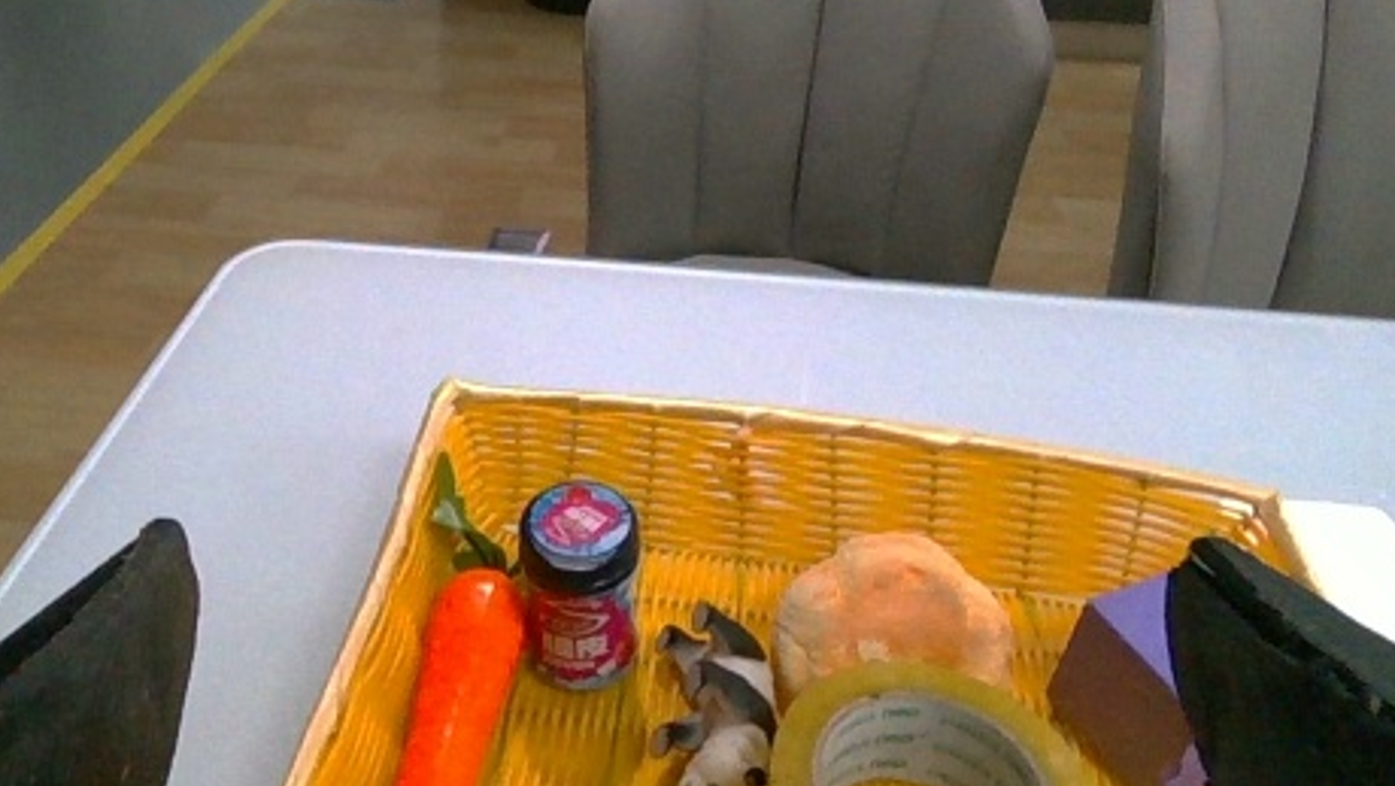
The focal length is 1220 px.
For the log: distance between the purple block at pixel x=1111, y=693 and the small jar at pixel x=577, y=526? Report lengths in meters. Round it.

0.21 m.

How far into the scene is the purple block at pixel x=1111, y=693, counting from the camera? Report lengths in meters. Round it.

0.46 m.

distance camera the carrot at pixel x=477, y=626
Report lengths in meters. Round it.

0.48 m.

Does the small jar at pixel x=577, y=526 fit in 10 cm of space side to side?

Yes.

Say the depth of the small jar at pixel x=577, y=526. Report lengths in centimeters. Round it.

46 cm.

